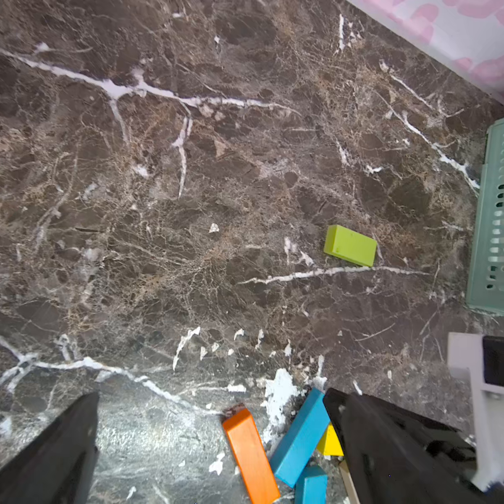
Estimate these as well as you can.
Side to side, the width of the placed blue block at (299, 442) is about 0.034 meters.
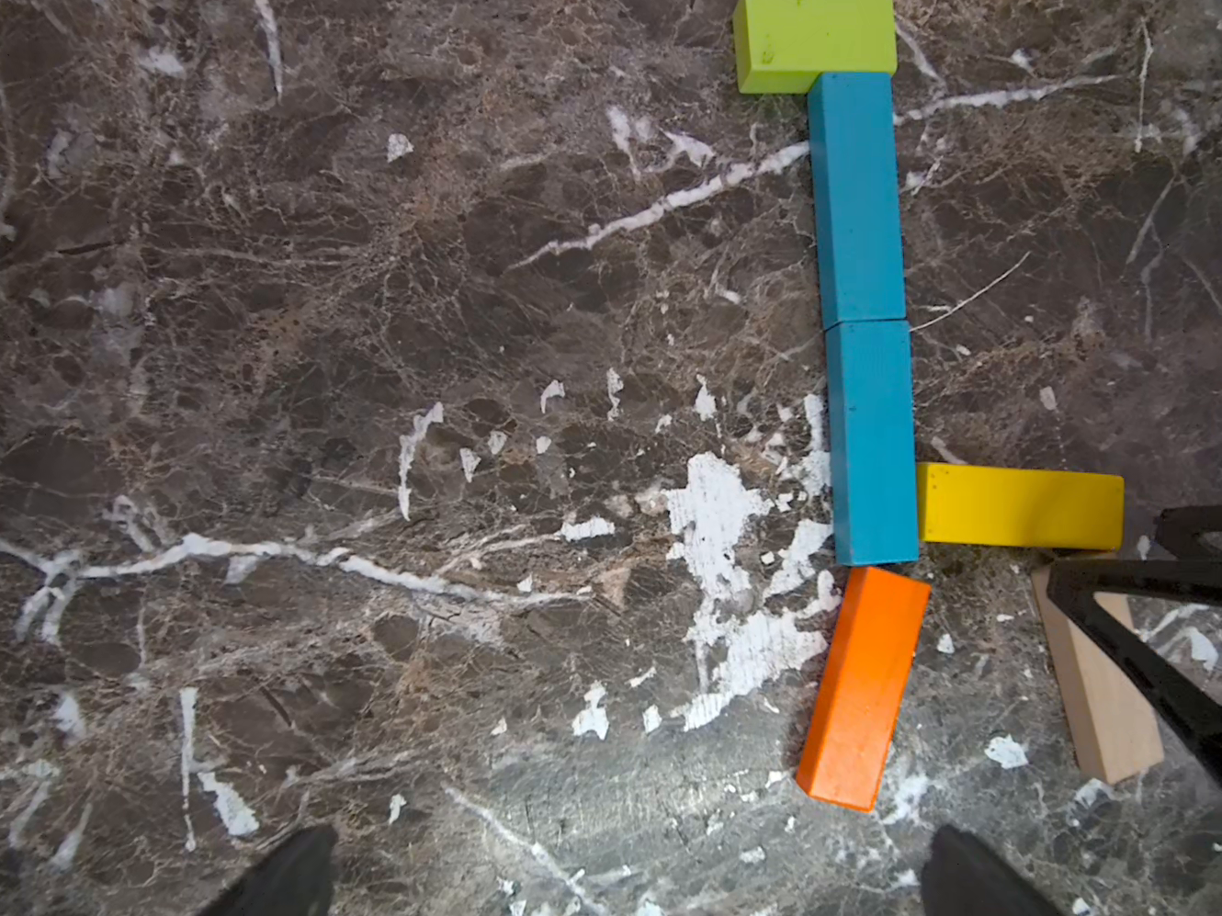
Side to side, the width of the orange block at (886, 599) is about 0.033 meters.
